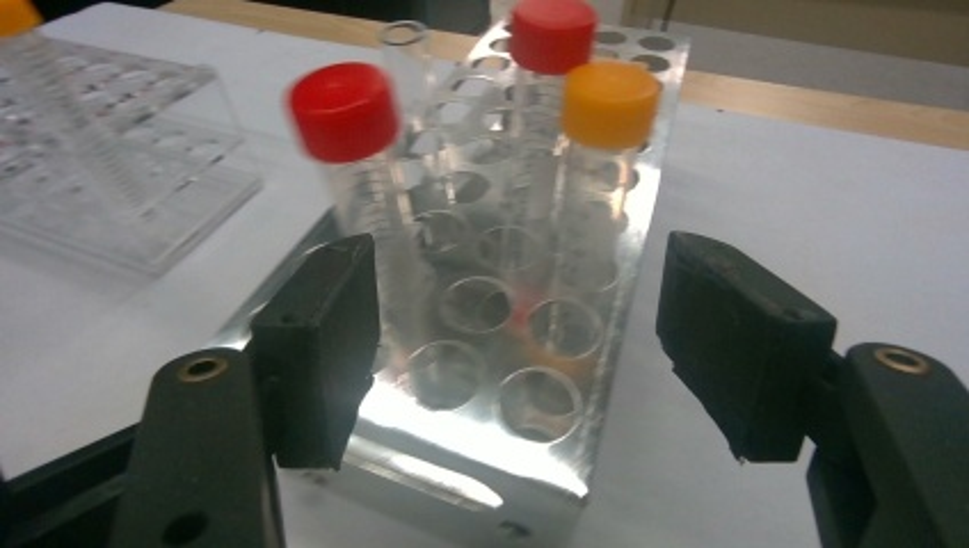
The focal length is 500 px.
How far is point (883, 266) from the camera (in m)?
0.244
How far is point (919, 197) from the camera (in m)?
0.279
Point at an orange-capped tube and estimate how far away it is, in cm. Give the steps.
Location: (613, 90)
Opposite edges: (565, 99), (653, 110)
Size in pixels = √((653 - 565)² + (110 - 99)²) = 89 px
Physical size ≈ 1.8 cm
Depth = focal length × physical size / size in pixels = 500 × 1.8 / 89 = 10.1 cm
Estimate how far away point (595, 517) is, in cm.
16.8
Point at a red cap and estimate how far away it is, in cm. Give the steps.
Location: (341, 97)
Opposite edges: (298, 128), (392, 97)
Size in pixels = √((392 - 298)² + (128 - 97)²) = 99 px
Physical size ≈ 1.8 cm
Depth = focal length × physical size / size in pixels = 500 × 1.8 / 99 = 9.1 cm
